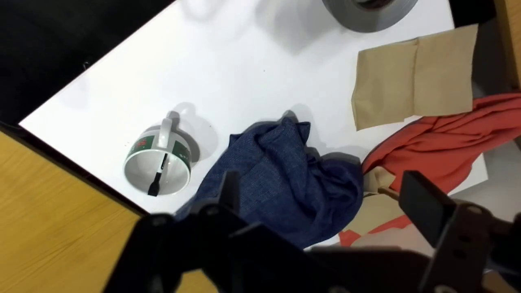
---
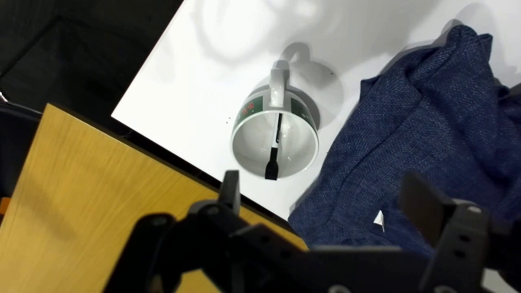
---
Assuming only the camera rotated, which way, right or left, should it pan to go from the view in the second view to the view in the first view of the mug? Right
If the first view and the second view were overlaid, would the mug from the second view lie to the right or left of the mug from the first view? Right
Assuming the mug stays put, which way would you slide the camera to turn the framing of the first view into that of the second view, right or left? Left
